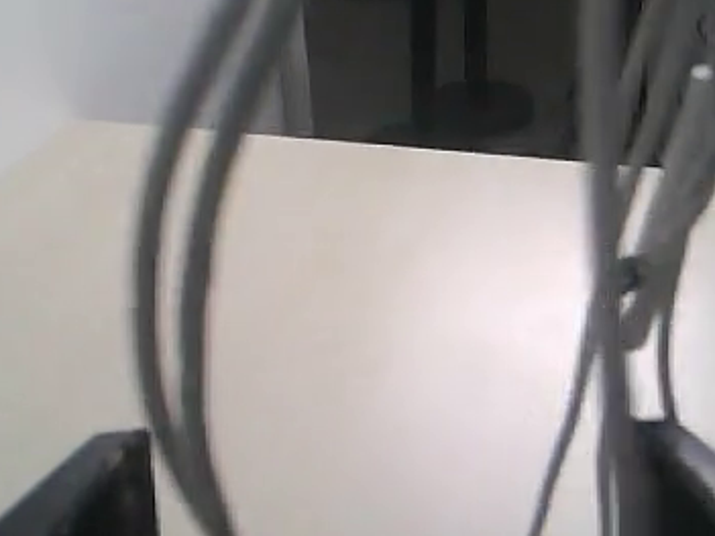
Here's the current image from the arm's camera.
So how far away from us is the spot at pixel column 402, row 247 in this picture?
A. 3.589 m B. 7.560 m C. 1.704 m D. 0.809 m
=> D.
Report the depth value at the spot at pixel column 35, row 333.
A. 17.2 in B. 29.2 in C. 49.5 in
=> B.
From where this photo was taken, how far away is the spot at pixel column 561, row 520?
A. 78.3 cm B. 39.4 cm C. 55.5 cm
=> C.
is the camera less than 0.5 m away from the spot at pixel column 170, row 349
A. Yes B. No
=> B.
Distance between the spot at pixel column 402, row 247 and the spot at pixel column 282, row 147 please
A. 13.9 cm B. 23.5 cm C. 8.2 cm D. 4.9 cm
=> B.
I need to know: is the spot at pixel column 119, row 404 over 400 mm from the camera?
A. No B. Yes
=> B.
